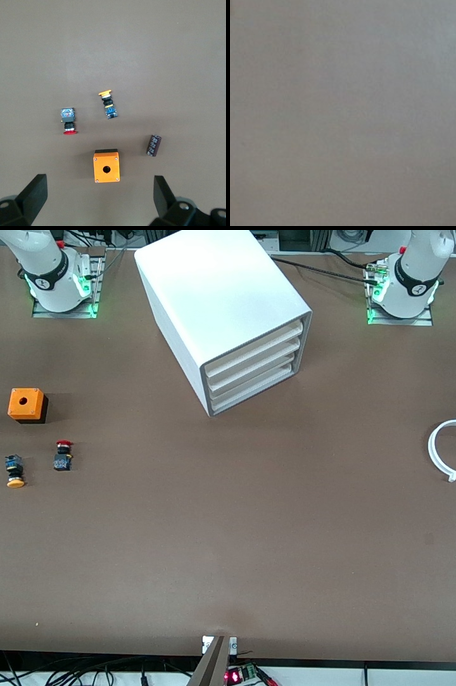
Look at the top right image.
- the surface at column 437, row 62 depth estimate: 60.1 cm
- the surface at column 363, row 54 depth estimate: 59.1 cm
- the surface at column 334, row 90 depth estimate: 58.9 cm
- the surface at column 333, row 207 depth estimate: 59.4 cm
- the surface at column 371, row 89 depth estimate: 59.4 cm
